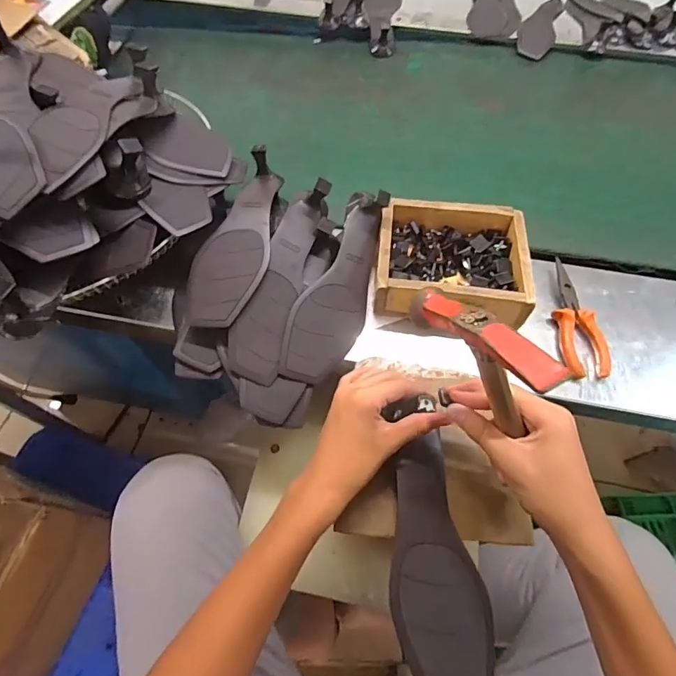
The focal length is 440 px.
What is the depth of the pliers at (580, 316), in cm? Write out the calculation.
Opposite edges: (555, 258), (604, 379)
Physical span parallel to the image plane ≈ 16.1 cm
Apparent span = √((604 - 555)² + (379 - 258)²) = 131 px
Distance from the camera = focal length × physical span / apparent span = 440 × 16.1 / 131 = 54.1 cm
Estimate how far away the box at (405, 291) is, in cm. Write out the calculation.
Opposite edges: (375, 267), (532, 267)
Physical span parallel to the image plane ≈ 19.7 cm
Apparent span = 532 - 375 = 157 px
Distance from the camera = focal length × physical span / apparent span = 440 × 19.7 / 157 = 55.2 cm
